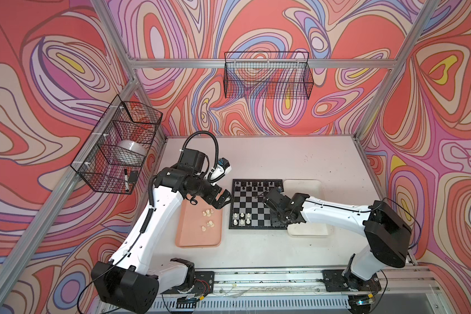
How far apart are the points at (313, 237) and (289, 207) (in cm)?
33.7
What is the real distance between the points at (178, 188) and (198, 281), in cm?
45.6
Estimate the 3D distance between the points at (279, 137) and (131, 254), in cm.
101.2
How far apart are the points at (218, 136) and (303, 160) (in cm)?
53.3
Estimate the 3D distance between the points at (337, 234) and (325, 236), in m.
0.059
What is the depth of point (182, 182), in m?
0.499
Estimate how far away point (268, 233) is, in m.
0.869
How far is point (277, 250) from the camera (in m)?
0.828
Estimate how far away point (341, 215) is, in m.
0.511
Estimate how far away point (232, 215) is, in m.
0.896
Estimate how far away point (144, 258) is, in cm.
40.3
